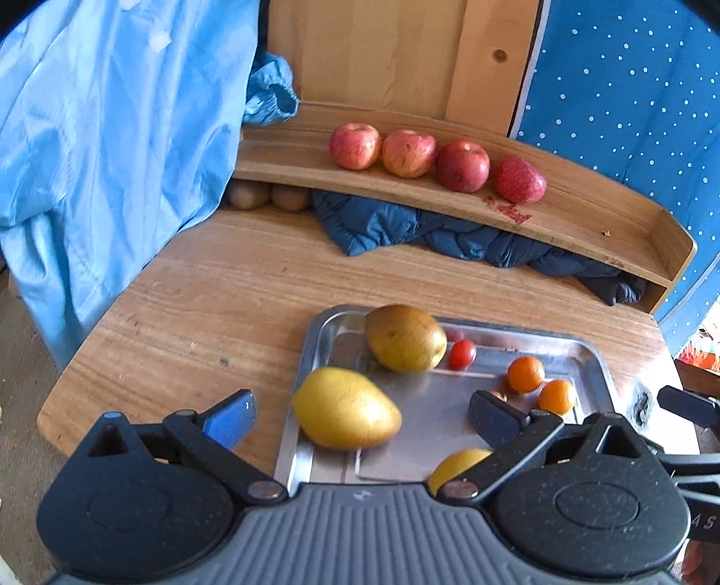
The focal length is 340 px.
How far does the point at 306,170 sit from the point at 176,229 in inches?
7.07

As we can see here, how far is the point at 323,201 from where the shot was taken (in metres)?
0.390

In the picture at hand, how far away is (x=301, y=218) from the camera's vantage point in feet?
1.359

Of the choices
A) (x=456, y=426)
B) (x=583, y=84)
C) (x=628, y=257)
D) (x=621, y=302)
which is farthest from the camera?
(x=621, y=302)

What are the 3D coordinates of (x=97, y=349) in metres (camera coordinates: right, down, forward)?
(-0.255, 0.036, 0.244)

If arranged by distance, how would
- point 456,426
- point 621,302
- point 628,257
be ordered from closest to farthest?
point 456,426 < point 628,257 < point 621,302

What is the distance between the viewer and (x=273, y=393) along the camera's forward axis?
0.812ft

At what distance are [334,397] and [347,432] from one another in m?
0.023

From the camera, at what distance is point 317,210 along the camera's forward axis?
0.399 meters

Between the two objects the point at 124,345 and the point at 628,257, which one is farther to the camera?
the point at 628,257

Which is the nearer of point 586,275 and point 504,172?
point 504,172

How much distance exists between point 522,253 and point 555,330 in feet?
0.350

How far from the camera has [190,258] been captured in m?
0.342

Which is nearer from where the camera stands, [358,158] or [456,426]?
[456,426]

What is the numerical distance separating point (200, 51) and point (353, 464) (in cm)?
47.1

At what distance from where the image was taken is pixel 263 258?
1.165 feet

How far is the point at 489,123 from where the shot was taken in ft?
1.197

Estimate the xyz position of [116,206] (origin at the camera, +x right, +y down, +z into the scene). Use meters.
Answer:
(-0.257, -0.110, 0.265)

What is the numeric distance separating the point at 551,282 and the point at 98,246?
0.540 meters

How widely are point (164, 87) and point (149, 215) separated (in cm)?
14.6

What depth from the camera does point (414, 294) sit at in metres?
0.341

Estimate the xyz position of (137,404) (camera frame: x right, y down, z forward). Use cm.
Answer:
(-18.4, 7.5, 21.9)

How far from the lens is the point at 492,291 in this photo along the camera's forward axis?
358mm
